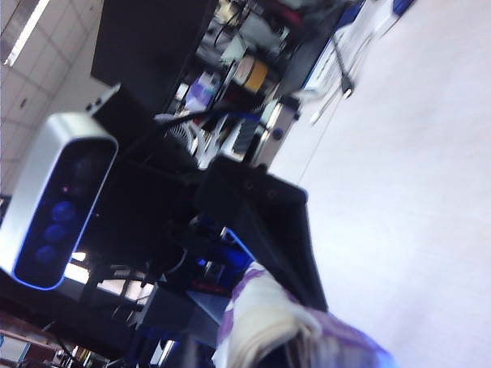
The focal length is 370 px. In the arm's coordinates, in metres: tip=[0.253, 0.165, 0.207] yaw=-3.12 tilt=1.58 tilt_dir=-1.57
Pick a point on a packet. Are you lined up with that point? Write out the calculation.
Packet: at (275, 332)
Where the gripper would land if lowered straight down: below the image
Offset right in the image ≈ 0.013 m
Offset up in the image ≈ -0.004 m
Image right, in the arm's axes = (cos(yaw), sin(yaw)) = (cos(-3.12), sin(-3.12)) = (-1.000, -0.022)
Image up, in the arm's axes = (-sin(yaw), cos(yaw)) = (0.022, -1.000)
Move = offset right * image right + offset up * image up = 0.013 * (-1.000, -0.022) + (-0.004) * (0.022, -1.000) = (-0.013, 0.004) m
Goal = tip + move = (0.253, 0.165) + (-0.013, 0.004) = (0.240, 0.169) m
Distance to move = sqrt((-0.013)^2 + 0.004^2) = 0.014 m
Lined up (within 0.02 m)? 0.014 < 0.02, so yes
